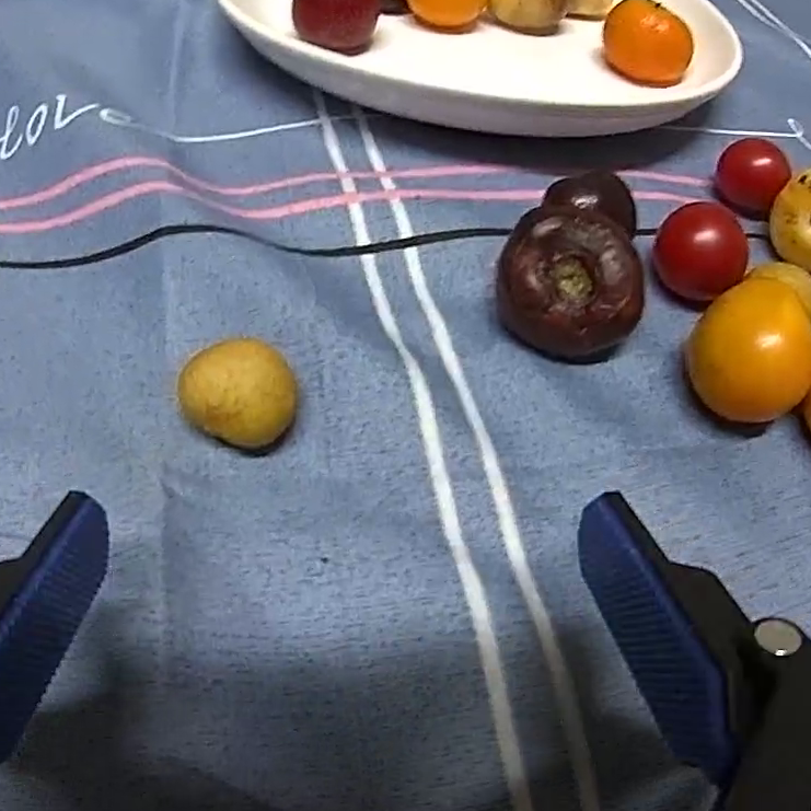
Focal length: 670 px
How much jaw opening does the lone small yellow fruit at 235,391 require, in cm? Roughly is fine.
3 centimetres
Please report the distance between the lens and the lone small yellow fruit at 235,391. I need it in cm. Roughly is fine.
15 centimetres
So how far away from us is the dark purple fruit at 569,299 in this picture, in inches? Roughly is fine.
7 inches
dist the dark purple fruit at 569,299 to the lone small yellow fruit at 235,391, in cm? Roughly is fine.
9 centimetres
